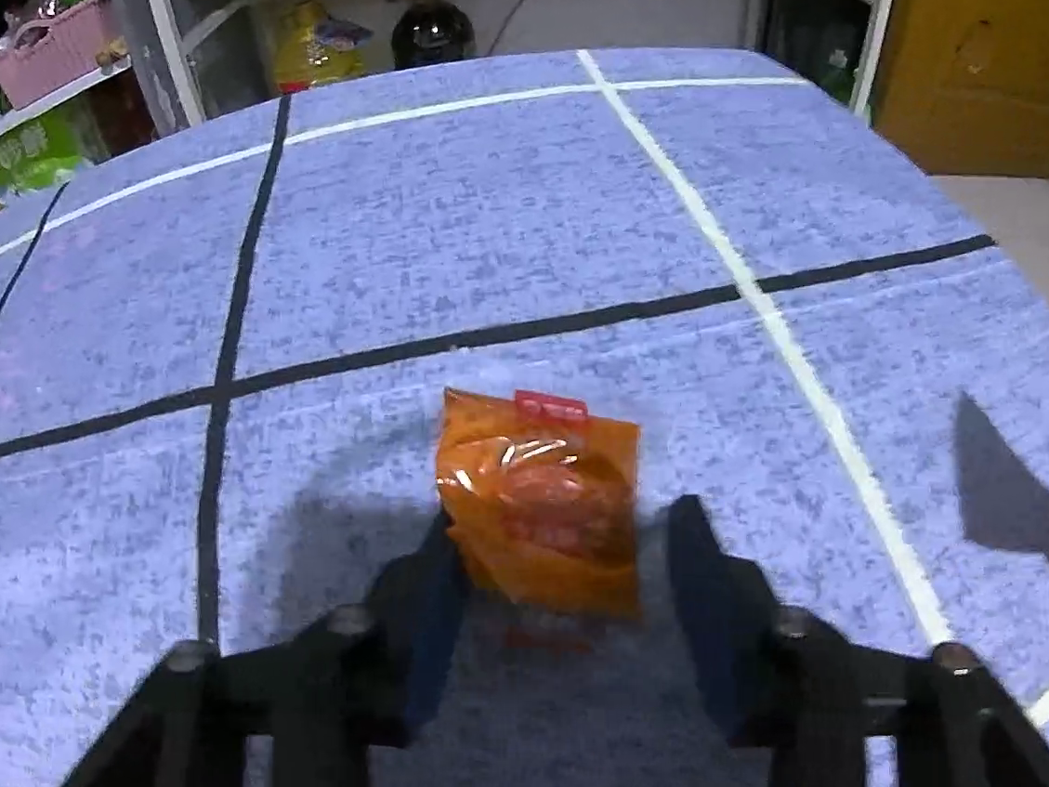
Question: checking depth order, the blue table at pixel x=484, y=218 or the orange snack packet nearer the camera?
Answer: the orange snack packet

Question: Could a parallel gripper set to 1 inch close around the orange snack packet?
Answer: no

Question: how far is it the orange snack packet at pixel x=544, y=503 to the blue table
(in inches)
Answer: about 4.5 inches

